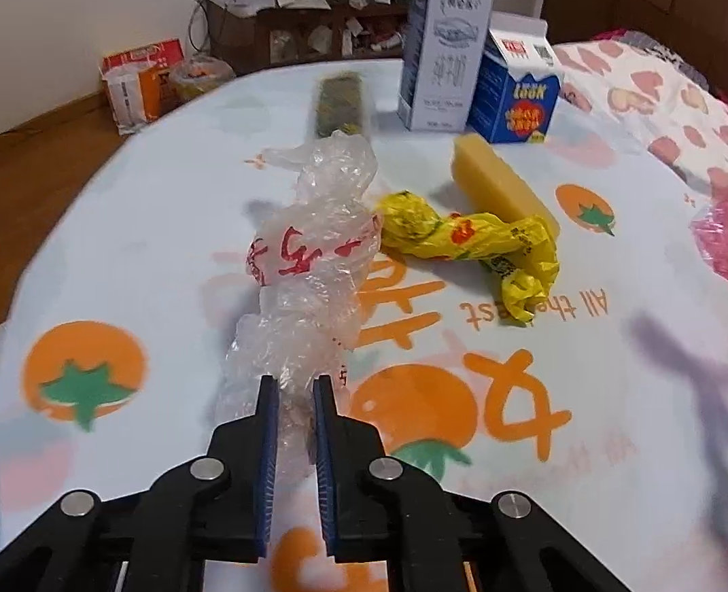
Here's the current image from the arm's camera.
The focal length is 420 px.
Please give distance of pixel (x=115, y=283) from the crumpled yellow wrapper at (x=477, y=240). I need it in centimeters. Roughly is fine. 19
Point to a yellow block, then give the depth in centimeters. (x=504, y=186), 25 centimeters
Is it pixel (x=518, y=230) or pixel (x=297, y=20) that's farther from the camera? pixel (x=297, y=20)
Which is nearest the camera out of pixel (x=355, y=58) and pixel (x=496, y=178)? pixel (x=496, y=178)
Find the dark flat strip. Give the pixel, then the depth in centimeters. (x=341, y=105), 32 centimeters
